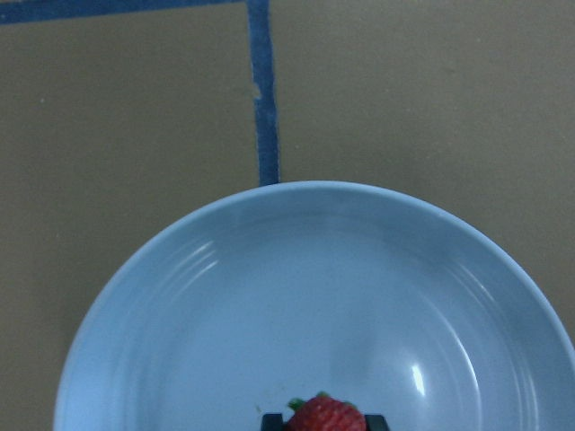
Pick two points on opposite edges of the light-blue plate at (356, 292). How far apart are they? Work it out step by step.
True size: about 16.6 cm
Opposite edges: (92, 306), (549, 306)
Size in pixels = 549 - 92 = 457 px
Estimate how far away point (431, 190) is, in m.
0.175
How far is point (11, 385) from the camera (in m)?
0.182
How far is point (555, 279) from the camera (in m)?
0.174
